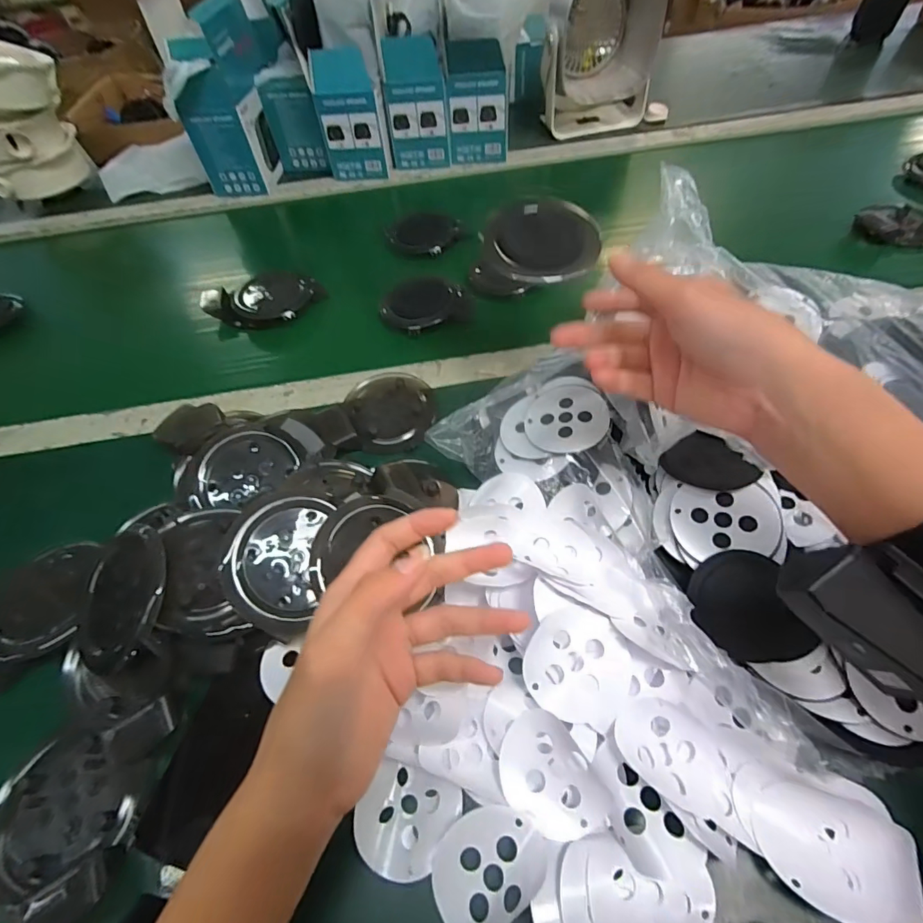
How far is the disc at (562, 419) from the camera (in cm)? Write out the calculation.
Edges: (524, 419), (610, 419)
True size ≈ 6.5 cm
Apparent size = 610 - 524 = 86 px
Focal length ≈ 460 px
Distance from the camera = focal length * true size / apparent size = 460 * 6.5 / 86 = 34.8 cm
